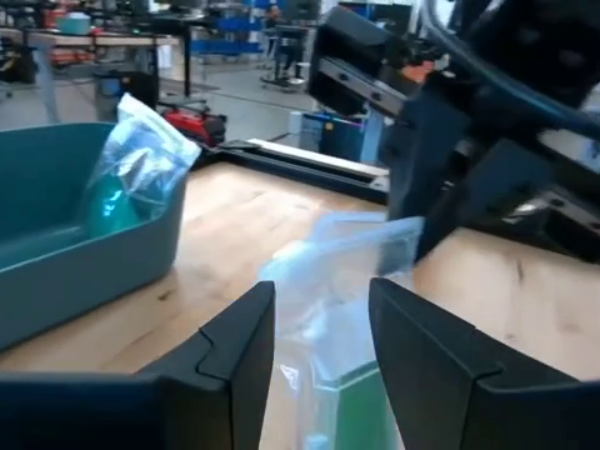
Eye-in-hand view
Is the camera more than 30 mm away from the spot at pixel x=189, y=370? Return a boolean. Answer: True
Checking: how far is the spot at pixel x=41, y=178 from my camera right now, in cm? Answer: It's 41.7 cm away.
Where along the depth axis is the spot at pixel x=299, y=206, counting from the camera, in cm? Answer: 60.4 cm or so.
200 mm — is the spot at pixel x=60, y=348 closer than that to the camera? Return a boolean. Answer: False
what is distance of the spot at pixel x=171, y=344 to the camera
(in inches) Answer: Approximately 12.7 in.
